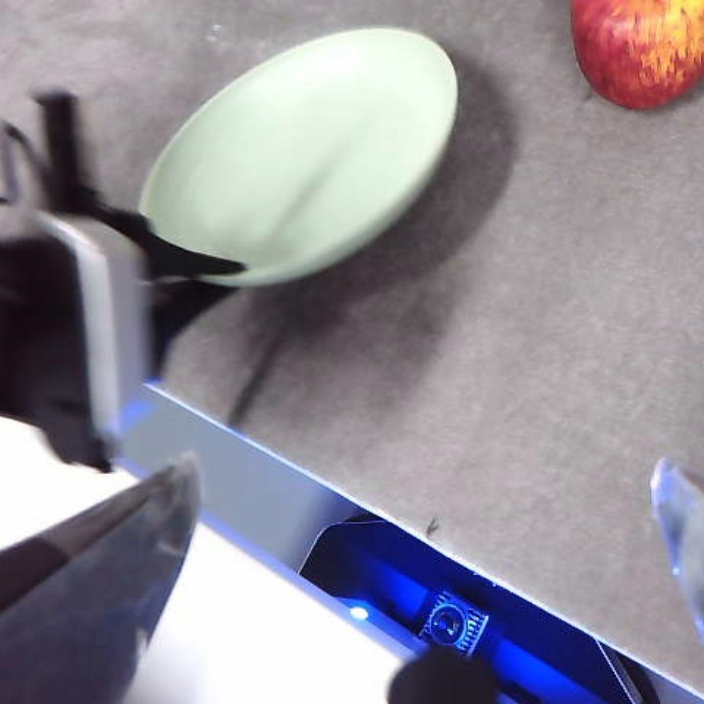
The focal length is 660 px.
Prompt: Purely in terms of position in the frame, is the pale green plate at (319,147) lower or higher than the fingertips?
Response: Higher

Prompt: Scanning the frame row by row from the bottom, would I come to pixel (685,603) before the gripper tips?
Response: Yes

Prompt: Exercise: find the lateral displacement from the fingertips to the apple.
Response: Right: 9.9 cm

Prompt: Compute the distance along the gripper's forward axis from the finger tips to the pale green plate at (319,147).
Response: ~31.8 cm

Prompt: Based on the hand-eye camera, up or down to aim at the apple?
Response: Up

